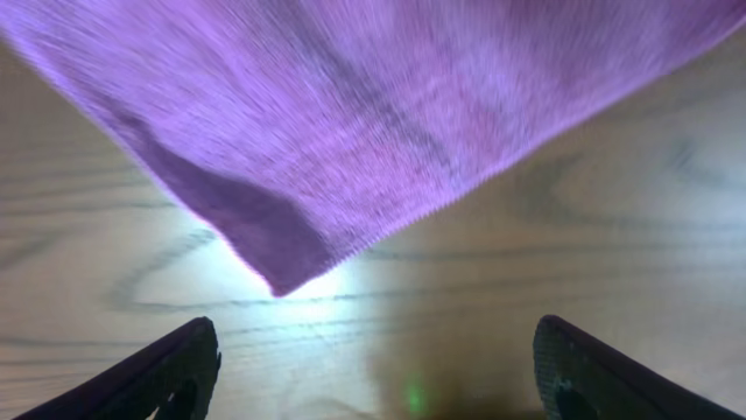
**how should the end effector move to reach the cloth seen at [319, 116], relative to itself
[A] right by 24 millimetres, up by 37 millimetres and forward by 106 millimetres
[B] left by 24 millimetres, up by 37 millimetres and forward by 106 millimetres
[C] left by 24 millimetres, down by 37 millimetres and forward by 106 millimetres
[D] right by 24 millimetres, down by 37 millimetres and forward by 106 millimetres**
B

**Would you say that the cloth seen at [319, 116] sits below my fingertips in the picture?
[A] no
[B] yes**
A

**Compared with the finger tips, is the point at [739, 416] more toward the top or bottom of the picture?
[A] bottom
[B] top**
A

